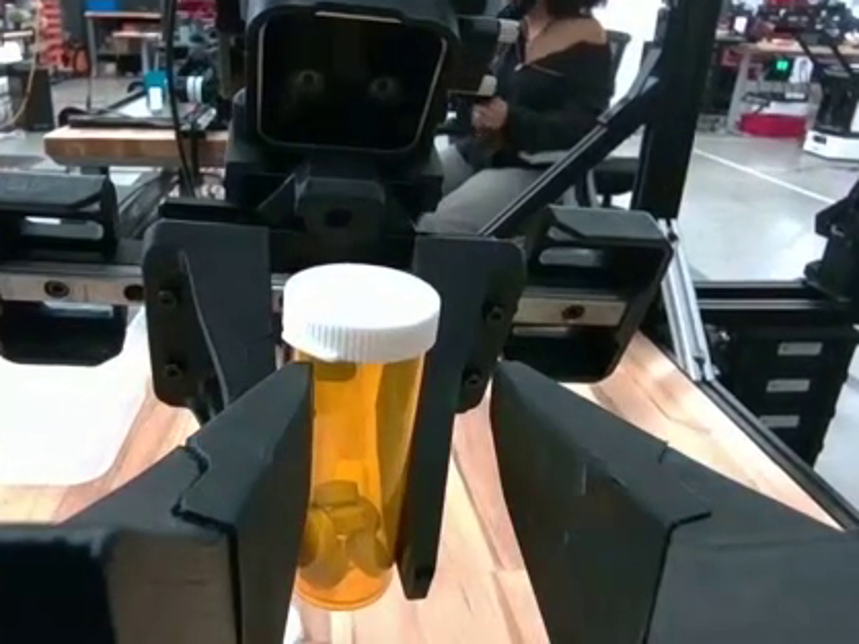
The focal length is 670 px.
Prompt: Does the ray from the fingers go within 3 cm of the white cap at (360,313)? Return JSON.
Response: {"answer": true}

